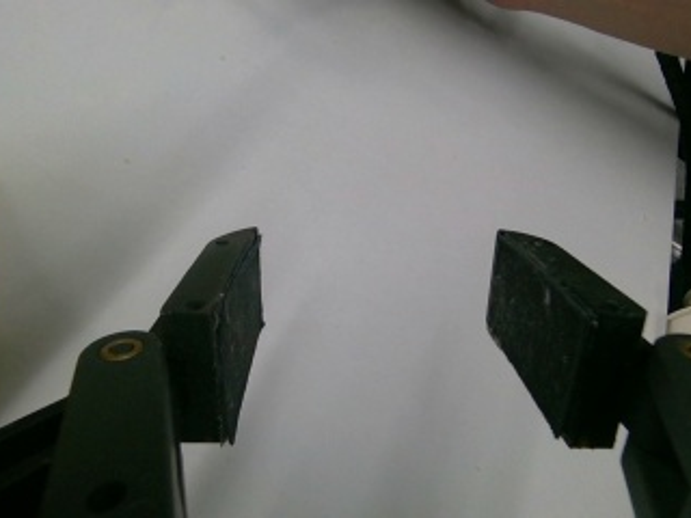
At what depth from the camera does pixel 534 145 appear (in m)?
0.28

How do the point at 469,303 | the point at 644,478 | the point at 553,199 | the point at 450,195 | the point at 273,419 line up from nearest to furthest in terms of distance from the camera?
the point at 644,478 < the point at 273,419 < the point at 469,303 < the point at 450,195 < the point at 553,199

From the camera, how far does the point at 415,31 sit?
0.945 ft

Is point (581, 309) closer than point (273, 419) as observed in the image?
Yes

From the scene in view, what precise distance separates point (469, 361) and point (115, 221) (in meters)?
0.15

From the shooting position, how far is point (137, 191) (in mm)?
180

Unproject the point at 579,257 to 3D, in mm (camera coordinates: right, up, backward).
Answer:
(123, 1, -250)

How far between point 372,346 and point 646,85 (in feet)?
1.04

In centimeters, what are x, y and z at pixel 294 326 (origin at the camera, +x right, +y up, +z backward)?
(-2.0, -2.6, -17.9)

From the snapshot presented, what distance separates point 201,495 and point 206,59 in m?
0.19

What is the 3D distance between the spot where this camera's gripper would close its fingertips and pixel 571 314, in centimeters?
4.7

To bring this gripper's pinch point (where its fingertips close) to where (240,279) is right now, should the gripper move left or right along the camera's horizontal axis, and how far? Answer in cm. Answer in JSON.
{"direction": "left", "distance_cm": 2.6}

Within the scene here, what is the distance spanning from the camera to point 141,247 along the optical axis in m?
0.17

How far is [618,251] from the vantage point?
263 millimetres

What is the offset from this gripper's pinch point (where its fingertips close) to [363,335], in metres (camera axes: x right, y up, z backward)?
(0.001, -0.024, -0.075)

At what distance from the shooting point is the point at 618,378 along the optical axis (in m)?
0.07

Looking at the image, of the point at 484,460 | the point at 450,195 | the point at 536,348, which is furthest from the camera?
the point at 450,195

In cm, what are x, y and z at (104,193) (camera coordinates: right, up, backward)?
(-9.2, 2.5, -17.5)

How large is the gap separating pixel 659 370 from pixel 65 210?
0.18 meters

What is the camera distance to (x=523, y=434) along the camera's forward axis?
193 mm

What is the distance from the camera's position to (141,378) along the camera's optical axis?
0.205 feet

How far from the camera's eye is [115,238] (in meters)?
0.17

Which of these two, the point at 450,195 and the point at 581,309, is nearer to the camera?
the point at 581,309

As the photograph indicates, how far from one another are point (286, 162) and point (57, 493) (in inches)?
7.02

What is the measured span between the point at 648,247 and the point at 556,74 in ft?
0.43

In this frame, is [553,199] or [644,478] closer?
[644,478]

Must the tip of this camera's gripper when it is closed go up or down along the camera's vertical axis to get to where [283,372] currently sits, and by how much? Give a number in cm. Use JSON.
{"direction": "down", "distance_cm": 3.5}
